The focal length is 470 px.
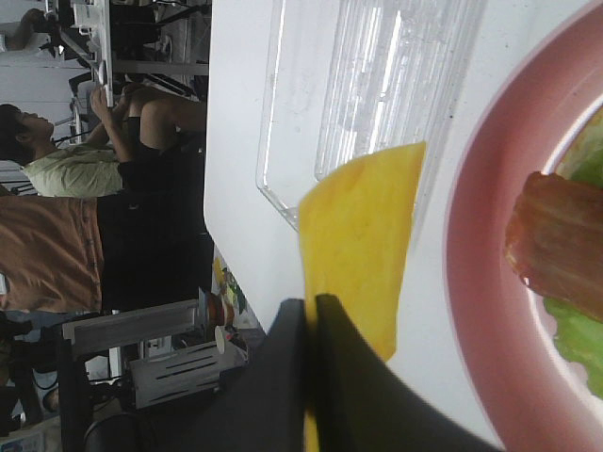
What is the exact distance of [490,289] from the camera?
21.7cm

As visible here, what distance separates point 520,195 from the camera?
0.587ft

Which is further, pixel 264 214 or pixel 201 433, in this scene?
pixel 264 214

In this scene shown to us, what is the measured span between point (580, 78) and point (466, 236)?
0.078m

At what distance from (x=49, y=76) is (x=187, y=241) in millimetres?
2658

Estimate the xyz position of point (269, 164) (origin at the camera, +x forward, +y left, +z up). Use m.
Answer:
(0.386, 0.026, 0.036)

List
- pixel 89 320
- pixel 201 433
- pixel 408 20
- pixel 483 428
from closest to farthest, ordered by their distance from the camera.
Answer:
1. pixel 201 433
2. pixel 483 428
3. pixel 408 20
4. pixel 89 320

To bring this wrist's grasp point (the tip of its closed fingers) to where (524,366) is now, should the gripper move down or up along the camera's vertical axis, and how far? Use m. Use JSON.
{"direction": "down", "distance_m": 0.038}

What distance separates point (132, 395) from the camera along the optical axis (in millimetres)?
1076

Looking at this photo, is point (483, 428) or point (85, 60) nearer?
point (483, 428)

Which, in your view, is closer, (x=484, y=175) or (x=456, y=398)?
(x=484, y=175)

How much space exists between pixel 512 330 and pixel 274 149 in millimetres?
234

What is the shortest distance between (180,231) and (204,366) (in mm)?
409

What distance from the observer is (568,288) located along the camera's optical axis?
16.9 cm

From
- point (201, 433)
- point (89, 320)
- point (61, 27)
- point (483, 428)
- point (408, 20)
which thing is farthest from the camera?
point (61, 27)

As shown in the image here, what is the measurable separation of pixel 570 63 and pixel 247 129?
0.383 m

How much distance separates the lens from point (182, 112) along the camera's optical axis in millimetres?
1815

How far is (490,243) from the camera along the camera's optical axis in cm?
21.6

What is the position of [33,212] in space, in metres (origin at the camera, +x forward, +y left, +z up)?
(1.187, 0.669, -0.010)

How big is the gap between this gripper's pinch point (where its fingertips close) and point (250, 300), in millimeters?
453

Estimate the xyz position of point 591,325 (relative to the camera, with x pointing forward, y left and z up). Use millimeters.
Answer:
(166, -101, -41)

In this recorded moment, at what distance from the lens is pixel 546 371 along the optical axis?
201mm

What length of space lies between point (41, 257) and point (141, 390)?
0.425m

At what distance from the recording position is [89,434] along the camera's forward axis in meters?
0.506

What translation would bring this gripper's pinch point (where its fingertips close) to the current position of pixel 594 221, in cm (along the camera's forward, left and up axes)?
(3.5, -9.6, 2.7)

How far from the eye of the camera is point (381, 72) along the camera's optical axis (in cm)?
30.2

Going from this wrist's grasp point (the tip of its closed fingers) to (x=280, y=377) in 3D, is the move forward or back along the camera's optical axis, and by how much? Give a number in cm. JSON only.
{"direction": "back", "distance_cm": 3.9}
